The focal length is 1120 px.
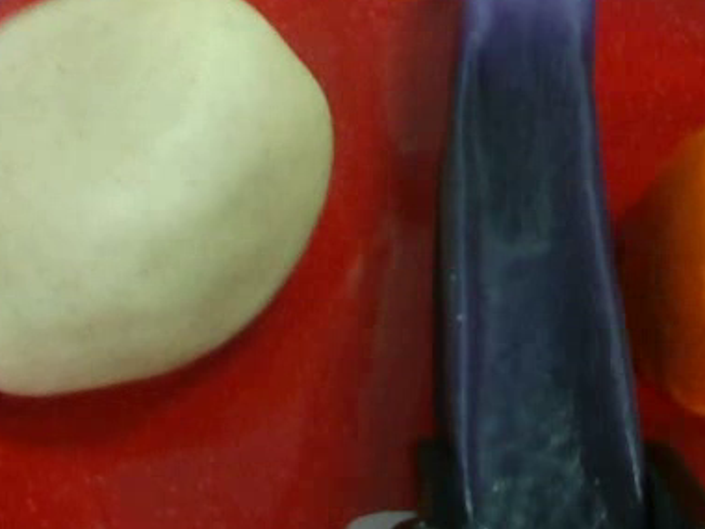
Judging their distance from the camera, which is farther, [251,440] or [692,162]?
[251,440]

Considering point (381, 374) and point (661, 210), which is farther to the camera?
point (381, 374)

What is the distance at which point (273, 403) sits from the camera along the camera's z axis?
243 millimetres

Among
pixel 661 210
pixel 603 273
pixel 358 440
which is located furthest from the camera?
pixel 358 440

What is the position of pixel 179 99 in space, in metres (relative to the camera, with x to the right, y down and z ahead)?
(-0.031, -0.029, 0.199)

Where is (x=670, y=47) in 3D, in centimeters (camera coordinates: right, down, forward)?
(7.4, -5.1, 26.5)

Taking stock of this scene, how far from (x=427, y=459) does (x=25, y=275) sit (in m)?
0.08

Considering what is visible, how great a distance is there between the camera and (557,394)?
0.17m

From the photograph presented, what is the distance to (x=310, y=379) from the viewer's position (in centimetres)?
24.4

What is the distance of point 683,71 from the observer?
263mm

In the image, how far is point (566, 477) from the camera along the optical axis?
16.8 cm

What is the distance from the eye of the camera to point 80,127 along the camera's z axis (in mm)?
199

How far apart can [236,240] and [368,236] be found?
5.5cm

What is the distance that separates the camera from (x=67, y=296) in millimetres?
199

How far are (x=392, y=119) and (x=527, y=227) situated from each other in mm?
87

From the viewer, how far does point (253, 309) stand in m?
0.23

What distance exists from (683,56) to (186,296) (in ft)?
0.44

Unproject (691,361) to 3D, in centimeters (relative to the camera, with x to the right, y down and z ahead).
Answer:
(6.2, 1.8, 20.4)

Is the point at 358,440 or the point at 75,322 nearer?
the point at 75,322

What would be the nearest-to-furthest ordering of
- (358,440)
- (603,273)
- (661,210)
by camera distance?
(603,273) → (661,210) → (358,440)

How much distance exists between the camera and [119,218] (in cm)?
19.6

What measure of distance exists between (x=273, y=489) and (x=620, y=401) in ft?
0.29

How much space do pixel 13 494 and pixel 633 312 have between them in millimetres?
130
